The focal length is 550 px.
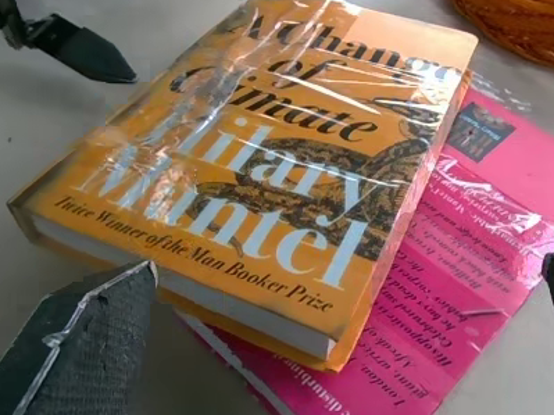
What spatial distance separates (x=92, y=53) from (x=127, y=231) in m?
0.16

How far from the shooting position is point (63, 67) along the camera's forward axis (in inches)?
13.65

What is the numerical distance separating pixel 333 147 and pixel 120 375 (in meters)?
0.16

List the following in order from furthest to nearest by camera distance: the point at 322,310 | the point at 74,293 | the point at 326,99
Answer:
the point at 326,99 > the point at 322,310 > the point at 74,293

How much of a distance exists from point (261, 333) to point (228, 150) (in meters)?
0.08

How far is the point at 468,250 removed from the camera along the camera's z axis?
238 millimetres

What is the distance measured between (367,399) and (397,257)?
0.06 metres

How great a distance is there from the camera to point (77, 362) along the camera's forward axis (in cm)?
7.1

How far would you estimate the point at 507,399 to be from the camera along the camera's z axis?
0.22 metres

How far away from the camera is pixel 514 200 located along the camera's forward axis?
0.848 feet

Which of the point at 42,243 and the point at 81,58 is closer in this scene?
the point at 42,243

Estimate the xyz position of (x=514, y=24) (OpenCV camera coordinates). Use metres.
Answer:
(0.159, -0.122, 0.359)

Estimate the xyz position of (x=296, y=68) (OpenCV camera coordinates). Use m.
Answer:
(0.010, -0.066, 0.262)

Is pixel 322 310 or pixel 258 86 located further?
pixel 258 86

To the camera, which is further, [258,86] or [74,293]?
[258,86]

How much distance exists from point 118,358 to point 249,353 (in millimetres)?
123

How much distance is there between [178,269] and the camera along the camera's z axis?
0.606ft

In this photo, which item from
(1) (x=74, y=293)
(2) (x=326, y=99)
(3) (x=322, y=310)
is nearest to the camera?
(1) (x=74, y=293)

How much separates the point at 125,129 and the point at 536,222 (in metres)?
0.19

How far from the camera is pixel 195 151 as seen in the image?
0.22m

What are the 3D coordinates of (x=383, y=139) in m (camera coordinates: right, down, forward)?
(0.045, -0.028, 0.227)

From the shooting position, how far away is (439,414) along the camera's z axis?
215 mm

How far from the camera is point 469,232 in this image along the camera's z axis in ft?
0.80
